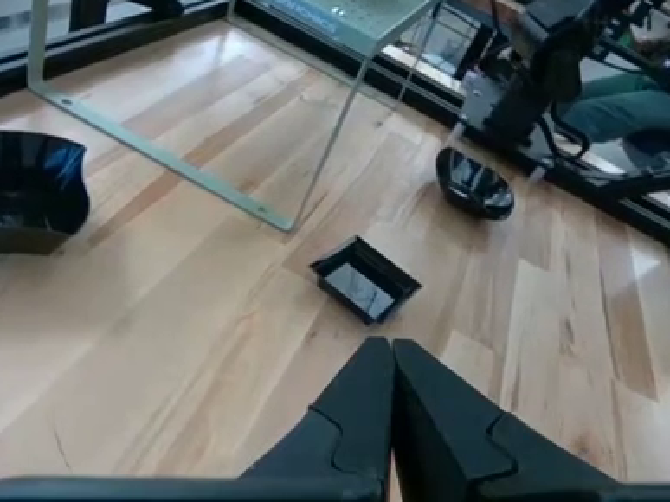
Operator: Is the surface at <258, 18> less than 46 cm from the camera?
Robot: No
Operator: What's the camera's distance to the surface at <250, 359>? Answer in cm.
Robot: Approximately 31.7 cm
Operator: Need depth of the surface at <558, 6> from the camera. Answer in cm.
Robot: Approximately 59.9 cm
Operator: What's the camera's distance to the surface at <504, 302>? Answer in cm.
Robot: Approximately 45.4 cm
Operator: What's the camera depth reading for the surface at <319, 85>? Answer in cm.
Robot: Approximately 63.7 cm
